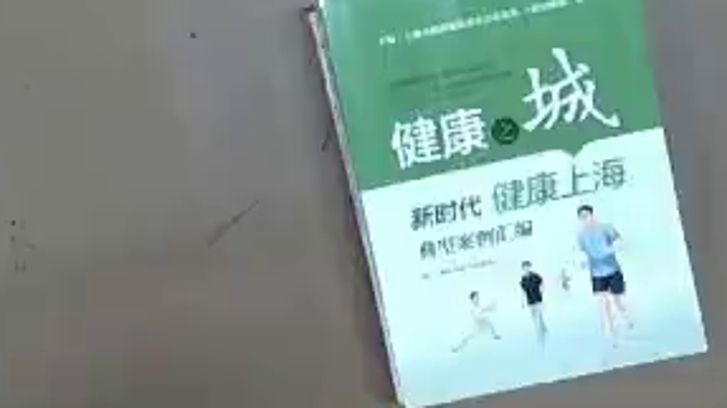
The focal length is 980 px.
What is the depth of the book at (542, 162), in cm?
54.1
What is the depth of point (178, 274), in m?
0.589
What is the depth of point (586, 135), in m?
0.542
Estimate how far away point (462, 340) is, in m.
0.550
